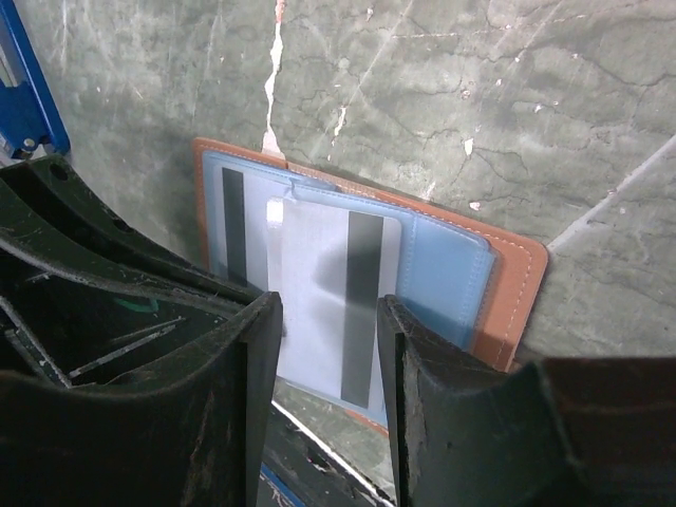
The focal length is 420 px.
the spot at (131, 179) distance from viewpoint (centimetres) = 25.9
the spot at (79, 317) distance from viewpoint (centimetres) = 16.3
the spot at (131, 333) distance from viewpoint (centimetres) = 17.0
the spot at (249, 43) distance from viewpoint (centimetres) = 16.3
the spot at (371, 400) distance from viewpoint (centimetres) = 17.1
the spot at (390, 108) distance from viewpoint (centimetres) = 13.4
